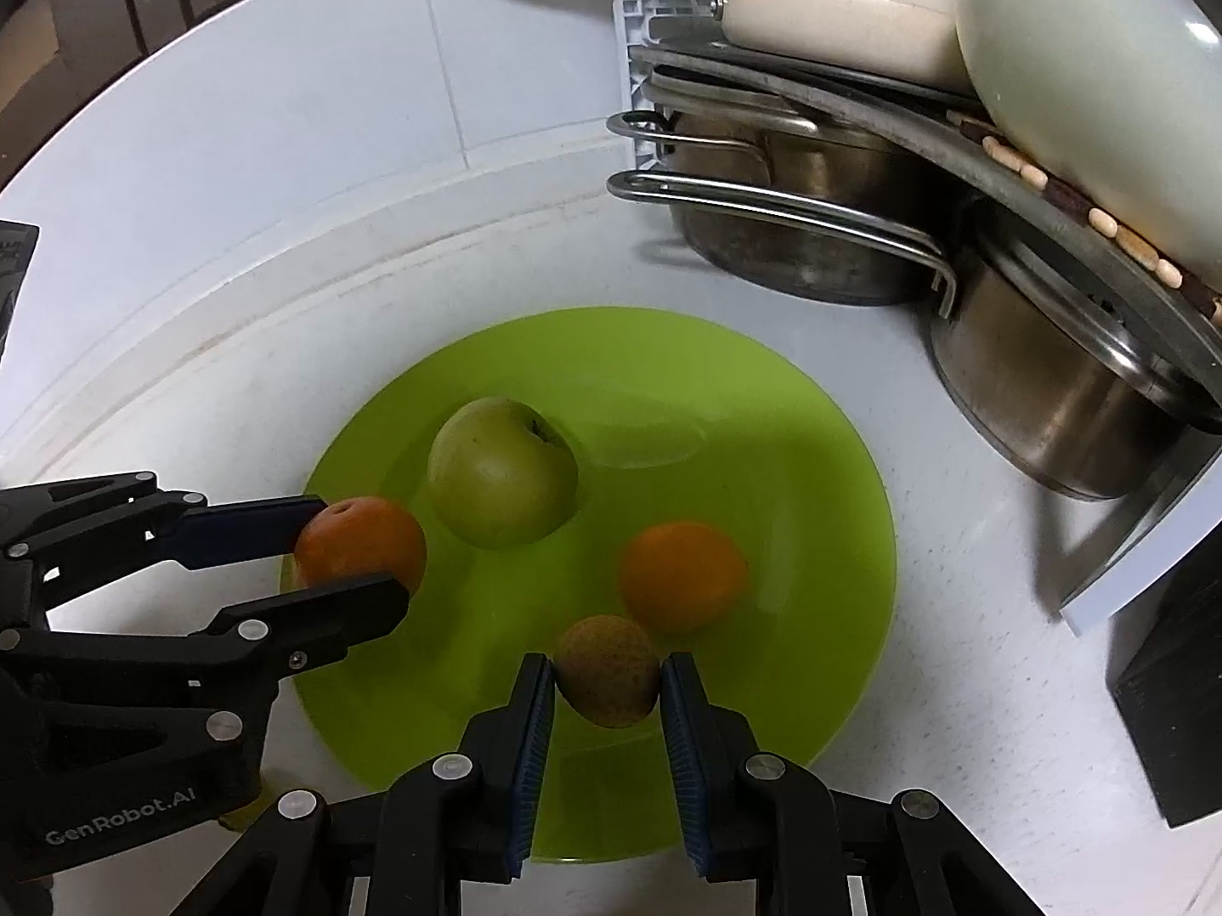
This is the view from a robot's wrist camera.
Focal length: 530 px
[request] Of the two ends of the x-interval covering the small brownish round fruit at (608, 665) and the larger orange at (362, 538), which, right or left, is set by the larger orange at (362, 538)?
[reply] left
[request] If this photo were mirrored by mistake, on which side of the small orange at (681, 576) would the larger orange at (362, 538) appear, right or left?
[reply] right
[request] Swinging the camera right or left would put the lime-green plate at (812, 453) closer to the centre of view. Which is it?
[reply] right
